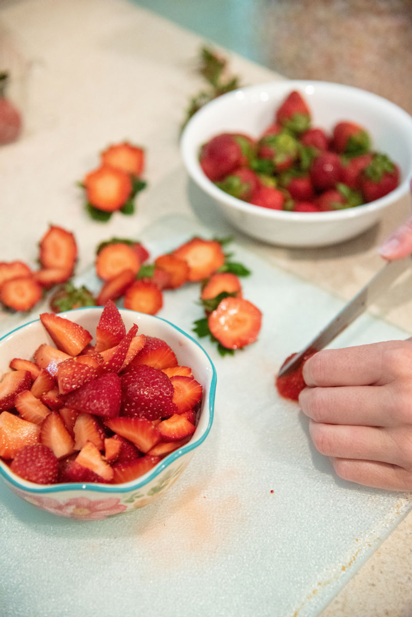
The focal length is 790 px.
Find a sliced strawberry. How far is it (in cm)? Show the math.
Location: (146, 393)
Opposite edges: (126, 372), (167, 415)
Size in pixels = sqrt((167 - 126)^2 + (415 - 372)^2) = 59 px
Real size: about 3.1 cm
Distance = focal length * real size / size in pixels = 790 * 3.1 / 59 = 41.5 cm
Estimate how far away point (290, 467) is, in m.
0.463
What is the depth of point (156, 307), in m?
0.539
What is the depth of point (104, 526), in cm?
43.7
